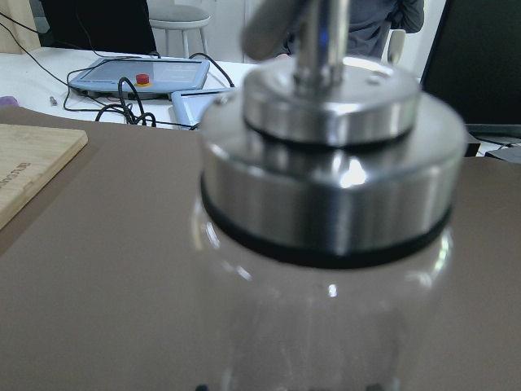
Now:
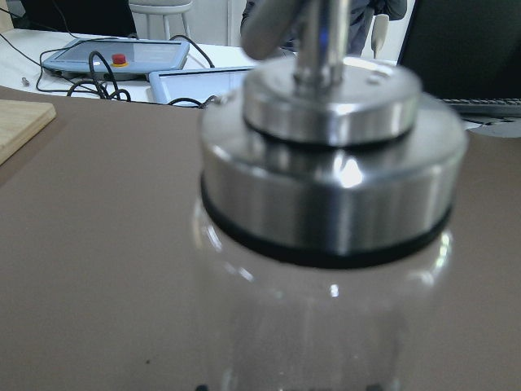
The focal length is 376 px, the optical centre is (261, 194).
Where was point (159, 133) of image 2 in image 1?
[186, 160]
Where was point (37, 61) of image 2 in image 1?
[64, 81]
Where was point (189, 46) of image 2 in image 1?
[209, 64]
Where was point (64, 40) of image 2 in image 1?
[89, 58]
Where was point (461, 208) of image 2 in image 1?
[483, 239]
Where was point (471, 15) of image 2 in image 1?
[491, 43]
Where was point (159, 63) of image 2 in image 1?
[180, 82]
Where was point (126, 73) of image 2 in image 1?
[149, 93]
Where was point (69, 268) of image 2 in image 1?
[106, 297]
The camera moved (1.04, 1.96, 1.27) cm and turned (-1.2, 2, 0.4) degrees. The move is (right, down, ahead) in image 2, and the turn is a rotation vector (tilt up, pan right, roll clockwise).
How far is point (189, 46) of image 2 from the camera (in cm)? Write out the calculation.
Same point in image 1: (209, 64)
Lens distortion: small
Without the rotation = (209, 64) rotated by (1.2, -2, -0.4) degrees = (194, 55)
Shift in y = 55 − 46 = 9 px, too small to triangulate
Estimated depth ≈ 96.8 cm
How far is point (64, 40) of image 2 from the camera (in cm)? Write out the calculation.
Same point in image 1: (89, 58)
Lens distortion: small
Without the rotation = (89, 58) rotated by (1.2, -2, -0.4) degrees = (70, 48)
Shift in y = 48 − 40 = 8 px, too small to triangulate
Estimated depth ≈ 106.3 cm
